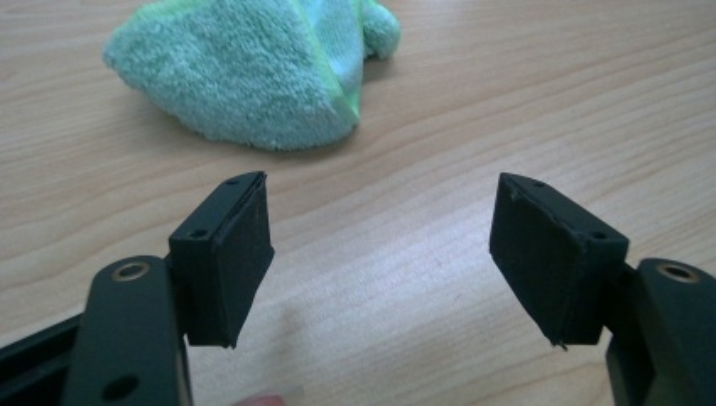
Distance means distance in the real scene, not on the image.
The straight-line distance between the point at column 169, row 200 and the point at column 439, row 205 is 5 inches.
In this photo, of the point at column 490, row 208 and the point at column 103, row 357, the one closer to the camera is the point at column 103, row 357.
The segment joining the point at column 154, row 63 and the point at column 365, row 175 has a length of 4 inches.
